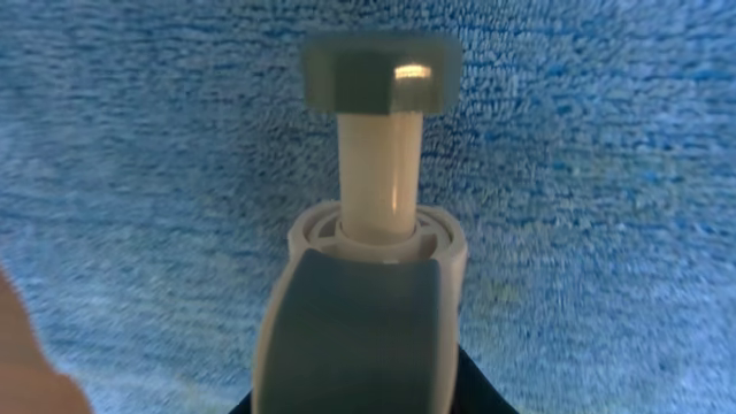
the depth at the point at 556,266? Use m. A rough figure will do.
The depth is 0.11 meters.

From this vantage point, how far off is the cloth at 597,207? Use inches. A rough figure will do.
Somewhere near 4 inches.

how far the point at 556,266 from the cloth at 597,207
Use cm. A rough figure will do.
Roughly 2 centimeters.

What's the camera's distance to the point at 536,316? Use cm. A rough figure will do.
12 centimeters from the camera.

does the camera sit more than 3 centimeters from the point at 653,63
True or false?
true

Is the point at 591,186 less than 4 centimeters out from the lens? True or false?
false

